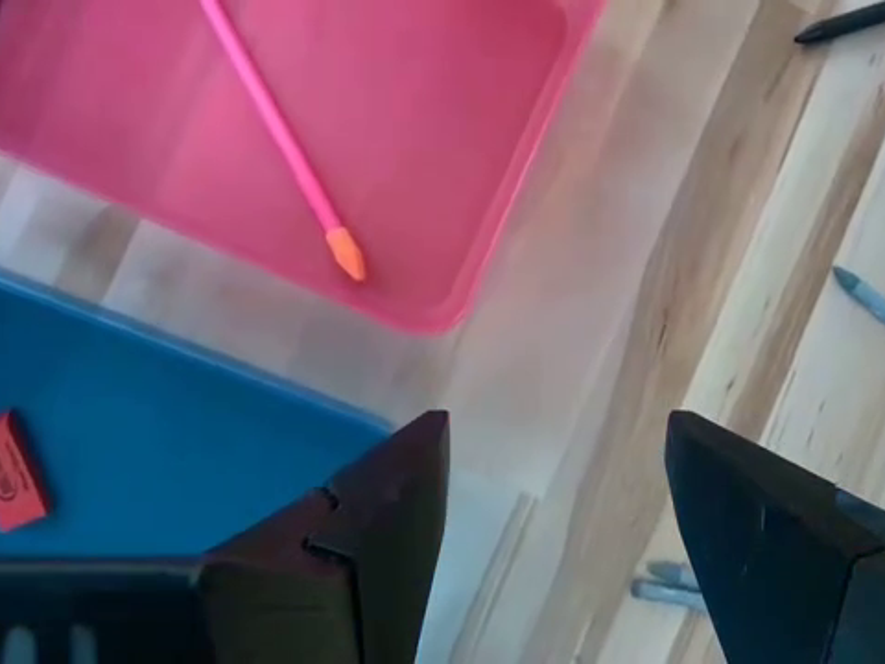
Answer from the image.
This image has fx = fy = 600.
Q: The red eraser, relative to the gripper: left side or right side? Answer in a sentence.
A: To grasp the red eraser, the jaws have to slide left.
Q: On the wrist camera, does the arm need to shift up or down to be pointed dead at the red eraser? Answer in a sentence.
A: From the wrist cam's viewpoint, getting the tool on the red eraser means going down.
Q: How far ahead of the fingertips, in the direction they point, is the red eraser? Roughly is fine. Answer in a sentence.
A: Looking down the gripper's axis, the fingertips are behind the red eraser by 12 cm.
